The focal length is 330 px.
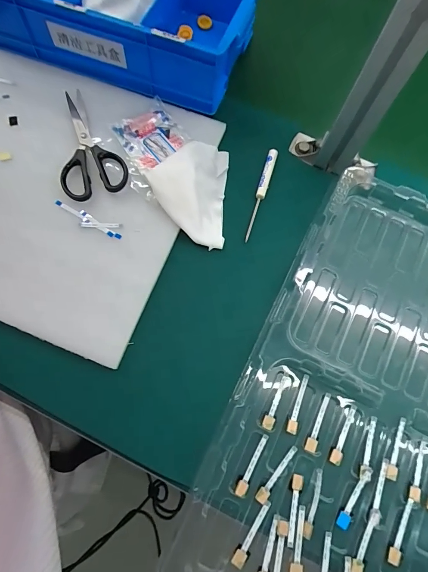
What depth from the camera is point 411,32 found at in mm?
258

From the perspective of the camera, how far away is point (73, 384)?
0.338 metres

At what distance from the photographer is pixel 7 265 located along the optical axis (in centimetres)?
36.8

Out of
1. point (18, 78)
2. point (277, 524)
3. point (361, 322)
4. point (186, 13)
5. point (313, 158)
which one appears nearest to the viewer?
point (277, 524)

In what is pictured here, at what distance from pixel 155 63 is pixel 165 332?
1.079ft

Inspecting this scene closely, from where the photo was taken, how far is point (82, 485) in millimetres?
497

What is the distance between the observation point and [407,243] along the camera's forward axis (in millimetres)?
401

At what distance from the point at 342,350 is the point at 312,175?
0.727ft

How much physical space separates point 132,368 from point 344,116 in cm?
34.6

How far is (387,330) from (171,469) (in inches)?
10.78

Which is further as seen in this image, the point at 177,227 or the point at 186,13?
the point at 186,13

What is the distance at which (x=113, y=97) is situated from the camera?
1.470ft

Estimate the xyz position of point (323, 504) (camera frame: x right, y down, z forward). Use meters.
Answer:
(0.105, 0.208, 0.316)

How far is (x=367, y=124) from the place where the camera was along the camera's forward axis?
1.121 feet

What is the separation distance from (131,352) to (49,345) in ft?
0.279

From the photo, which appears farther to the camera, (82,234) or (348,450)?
(82,234)

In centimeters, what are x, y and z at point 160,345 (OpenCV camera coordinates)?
(-5.8, 6.5, 36.0)

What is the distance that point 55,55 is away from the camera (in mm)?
451

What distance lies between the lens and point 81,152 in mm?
403

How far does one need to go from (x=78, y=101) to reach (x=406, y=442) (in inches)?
22.26

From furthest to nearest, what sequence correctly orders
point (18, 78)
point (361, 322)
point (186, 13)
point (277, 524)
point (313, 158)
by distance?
point (186, 13), point (18, 78), point (313, 158), point (361, 322), point (277, 524)

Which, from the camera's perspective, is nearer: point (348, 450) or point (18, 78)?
point (348, 450)

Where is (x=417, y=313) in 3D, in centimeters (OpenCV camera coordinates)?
(23.1, 3.1, 37.6)
